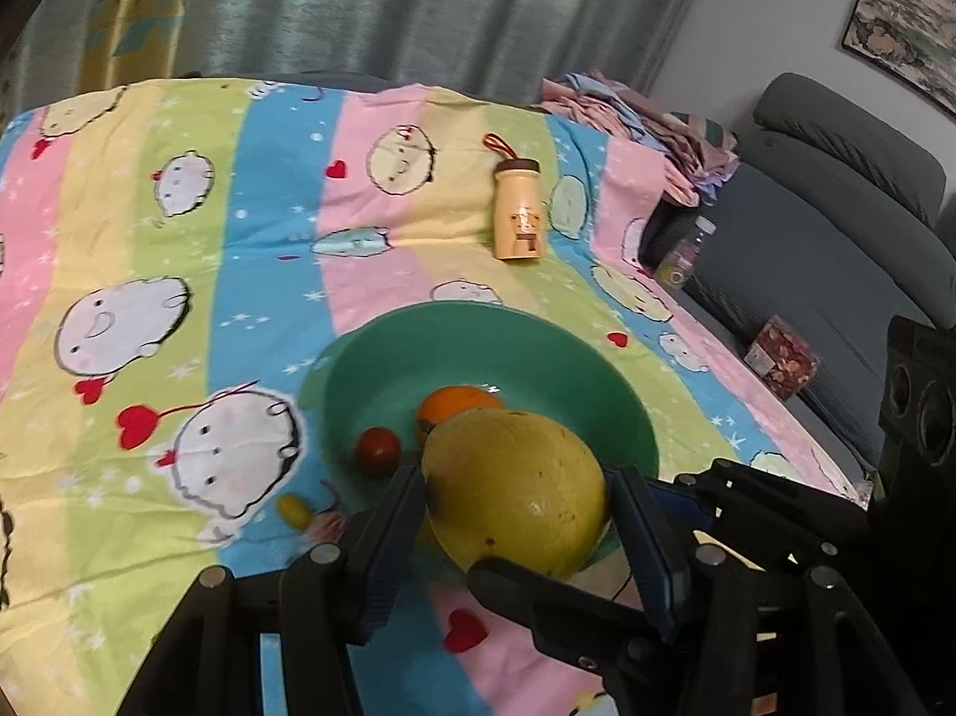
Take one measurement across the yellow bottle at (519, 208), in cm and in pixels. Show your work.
True size ≈ 6.7 cm
Edges: (494, 208), (544, 208)
Size in the image = 544 − 494 = 50 px
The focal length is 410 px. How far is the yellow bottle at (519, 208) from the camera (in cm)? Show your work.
Depth = focal length × true size / size in the image = 410 × 6.7 / 50 = 54.9 cm
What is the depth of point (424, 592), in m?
0.206
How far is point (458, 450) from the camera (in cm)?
11.3
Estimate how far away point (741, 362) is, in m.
0.634
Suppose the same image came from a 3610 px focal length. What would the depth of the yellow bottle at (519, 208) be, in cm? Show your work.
Depth = focal length × true size / size in the image = 3610 × 6.7 / 50 = 483.7 cm
